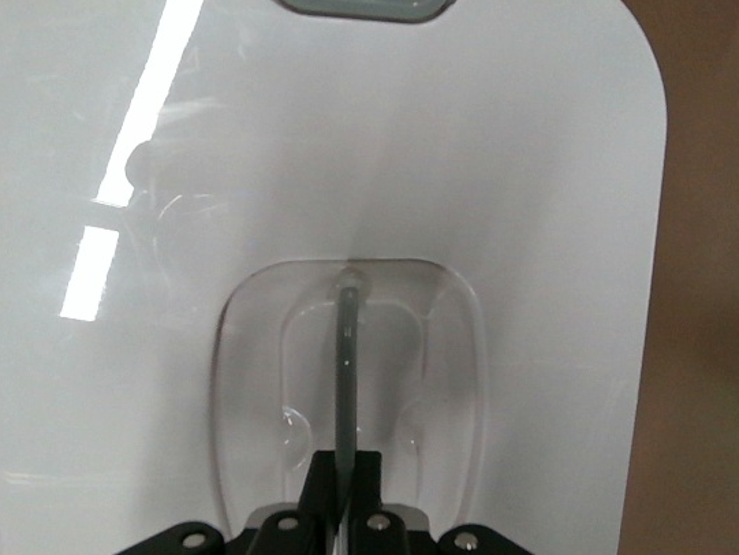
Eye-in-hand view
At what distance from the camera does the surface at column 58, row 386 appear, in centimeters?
About 18.2cm.

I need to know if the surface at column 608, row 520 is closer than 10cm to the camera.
No.

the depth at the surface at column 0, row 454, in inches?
Around 7.0in.

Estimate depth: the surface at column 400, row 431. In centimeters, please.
About 20.8cm from the camera.

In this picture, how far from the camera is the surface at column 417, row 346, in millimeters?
About 207mm.

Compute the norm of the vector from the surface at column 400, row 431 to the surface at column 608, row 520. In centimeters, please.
My estimate is 10.1cm.

